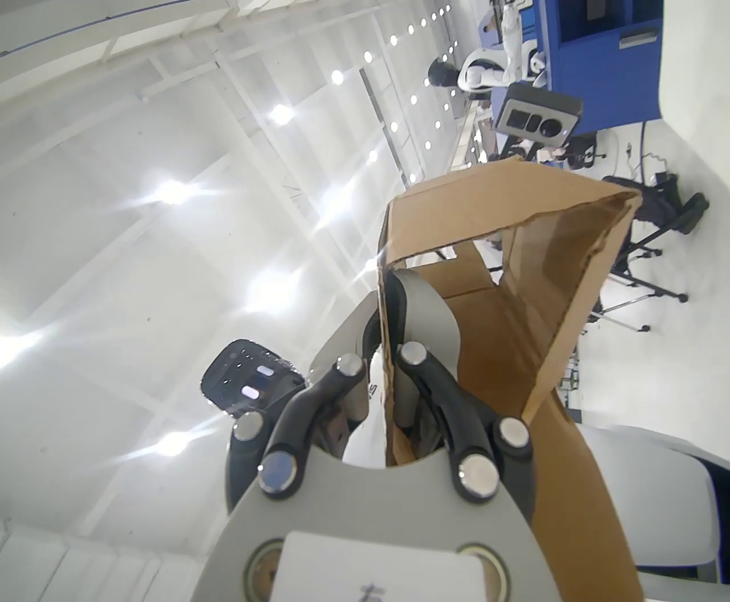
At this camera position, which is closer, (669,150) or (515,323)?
(515,323)

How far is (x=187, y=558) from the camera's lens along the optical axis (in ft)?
8.146

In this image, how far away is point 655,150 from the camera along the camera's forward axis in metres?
1.449

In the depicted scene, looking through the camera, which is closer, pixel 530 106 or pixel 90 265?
pixel 530 106

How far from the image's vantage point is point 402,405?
0.088m

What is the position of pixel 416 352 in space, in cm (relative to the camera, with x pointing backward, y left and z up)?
(-8.5, -1.2, -2.1)

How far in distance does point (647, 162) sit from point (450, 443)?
224.5 cm

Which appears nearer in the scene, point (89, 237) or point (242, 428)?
point (242, 428)

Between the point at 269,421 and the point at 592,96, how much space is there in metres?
1.263

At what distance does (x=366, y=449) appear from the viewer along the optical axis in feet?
1.369

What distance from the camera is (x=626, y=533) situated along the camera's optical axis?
0.316 meters

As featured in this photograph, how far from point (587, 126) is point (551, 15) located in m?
0.370

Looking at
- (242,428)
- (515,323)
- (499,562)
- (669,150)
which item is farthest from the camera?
(669,150)

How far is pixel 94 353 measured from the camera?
2.102m

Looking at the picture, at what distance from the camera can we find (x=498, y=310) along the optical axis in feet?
0.586

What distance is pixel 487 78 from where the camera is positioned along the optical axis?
1600 millimetres

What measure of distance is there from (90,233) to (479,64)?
3.246 meters

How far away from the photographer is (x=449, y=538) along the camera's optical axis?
0.048 meters

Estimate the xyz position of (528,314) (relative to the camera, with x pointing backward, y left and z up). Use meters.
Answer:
(-0.151, -0.083, -0.017)

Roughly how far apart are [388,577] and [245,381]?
62.9 centimetres

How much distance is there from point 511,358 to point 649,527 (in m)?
0.412

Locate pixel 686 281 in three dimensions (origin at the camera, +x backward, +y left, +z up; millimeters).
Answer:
(-1275, -1506, 8)

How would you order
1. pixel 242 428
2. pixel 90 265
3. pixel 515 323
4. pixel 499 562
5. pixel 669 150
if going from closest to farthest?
1. pixel 499 562
2. pixel 242 428
3. pixel 515 323
4. pixel 669 150
5. pixel 90 265
